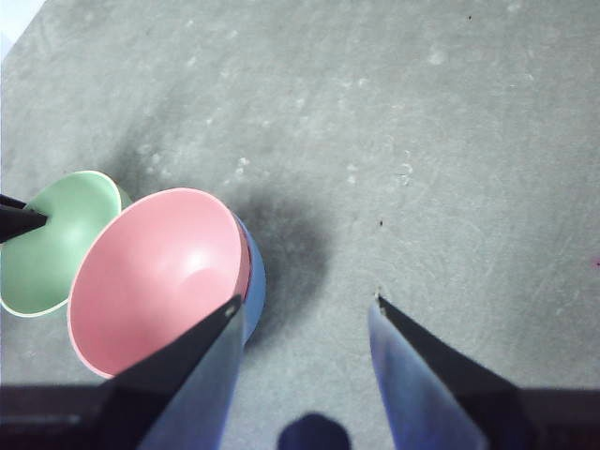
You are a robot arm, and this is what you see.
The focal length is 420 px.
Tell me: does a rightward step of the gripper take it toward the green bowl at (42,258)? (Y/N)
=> N.
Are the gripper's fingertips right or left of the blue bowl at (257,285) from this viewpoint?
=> right
